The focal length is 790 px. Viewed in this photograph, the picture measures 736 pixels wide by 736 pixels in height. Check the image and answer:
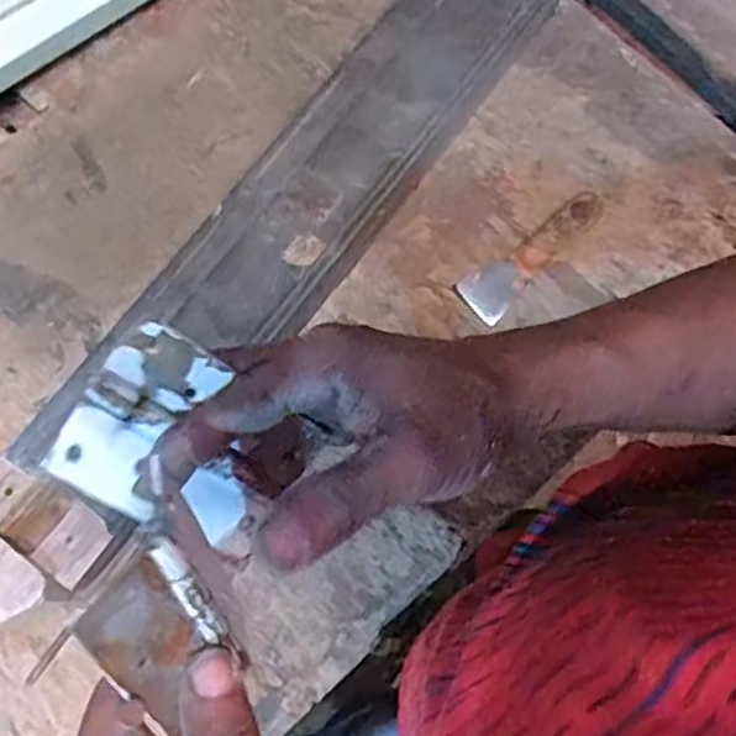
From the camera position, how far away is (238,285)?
0.61 m

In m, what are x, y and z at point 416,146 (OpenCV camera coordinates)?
(0.041, -0.184, 0.655)

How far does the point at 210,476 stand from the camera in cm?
32.7

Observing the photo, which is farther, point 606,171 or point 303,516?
point 606,171

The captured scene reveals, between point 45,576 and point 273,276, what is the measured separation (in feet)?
0.91

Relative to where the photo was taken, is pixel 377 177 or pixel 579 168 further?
pixel 579 168

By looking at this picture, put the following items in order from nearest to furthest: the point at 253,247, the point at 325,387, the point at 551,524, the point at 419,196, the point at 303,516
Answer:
1. the point at 303,516
2. the point at 325,387
3. the point at 551,524
4. the point at 253,247
5. the point at 419,196

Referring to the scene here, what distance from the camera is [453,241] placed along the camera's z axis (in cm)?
68.7

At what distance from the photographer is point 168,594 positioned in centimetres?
25.3

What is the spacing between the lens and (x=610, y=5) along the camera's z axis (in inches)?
28.91

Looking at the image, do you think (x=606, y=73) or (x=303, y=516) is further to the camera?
(x=606, y=73)

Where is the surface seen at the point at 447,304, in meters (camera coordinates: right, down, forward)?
(0.068, -0.054, 0.670)

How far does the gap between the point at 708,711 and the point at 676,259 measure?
505mm

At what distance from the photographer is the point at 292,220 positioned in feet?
2.06

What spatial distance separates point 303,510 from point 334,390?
0.172ft

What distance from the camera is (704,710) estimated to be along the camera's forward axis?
233mm

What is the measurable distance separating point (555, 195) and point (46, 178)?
452mm

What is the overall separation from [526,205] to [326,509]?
1.624 ft

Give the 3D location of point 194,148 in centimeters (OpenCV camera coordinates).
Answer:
(-15.8, -19.9, 71.6)

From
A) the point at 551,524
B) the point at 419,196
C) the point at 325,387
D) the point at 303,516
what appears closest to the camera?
the point at 303,516

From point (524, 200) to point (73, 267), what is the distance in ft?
1.30

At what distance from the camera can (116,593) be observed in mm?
237

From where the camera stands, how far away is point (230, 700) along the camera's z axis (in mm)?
266
